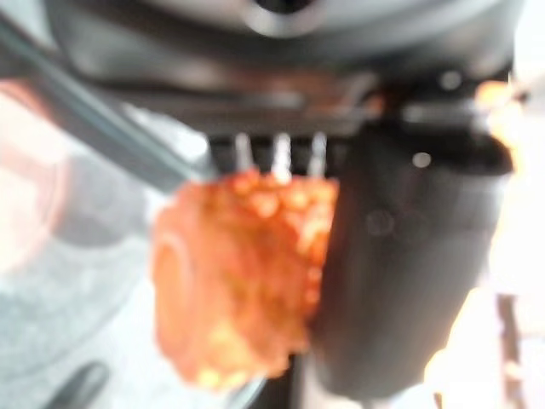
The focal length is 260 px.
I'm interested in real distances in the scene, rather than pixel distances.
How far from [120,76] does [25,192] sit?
0.541m

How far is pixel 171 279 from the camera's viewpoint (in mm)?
66

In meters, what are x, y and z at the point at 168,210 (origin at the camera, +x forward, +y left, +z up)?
(0.072, 0.033, 0.001)

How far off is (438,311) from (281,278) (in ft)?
0.135

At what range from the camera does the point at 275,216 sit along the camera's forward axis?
9.9 cm

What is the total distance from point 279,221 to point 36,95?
286 mm

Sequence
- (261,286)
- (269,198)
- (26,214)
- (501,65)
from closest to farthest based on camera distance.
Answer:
(501,65) → (261,286) → (269,198) → (26,214)

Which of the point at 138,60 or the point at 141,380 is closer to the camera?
the point at 138,60

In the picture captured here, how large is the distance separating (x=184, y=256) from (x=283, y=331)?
0.038 meters

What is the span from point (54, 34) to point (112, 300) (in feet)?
1.925

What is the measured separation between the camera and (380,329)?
0.206 ft

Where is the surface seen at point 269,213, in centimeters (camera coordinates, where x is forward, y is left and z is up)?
(10.0, 0.6, 0.0)

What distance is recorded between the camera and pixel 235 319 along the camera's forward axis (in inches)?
3.22

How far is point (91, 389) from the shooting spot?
1.520 ft

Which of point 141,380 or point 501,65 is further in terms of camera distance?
point 141,380

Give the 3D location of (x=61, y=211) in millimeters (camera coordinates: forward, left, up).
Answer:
(453, 393, 5)

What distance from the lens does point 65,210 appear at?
458mm

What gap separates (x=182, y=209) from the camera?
0.069 m

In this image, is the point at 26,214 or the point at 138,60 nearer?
the point at 138,60

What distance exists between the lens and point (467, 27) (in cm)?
3.6

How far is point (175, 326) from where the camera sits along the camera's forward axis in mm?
83

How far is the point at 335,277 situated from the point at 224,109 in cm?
4.9

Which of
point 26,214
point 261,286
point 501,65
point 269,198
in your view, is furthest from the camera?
point 26,214
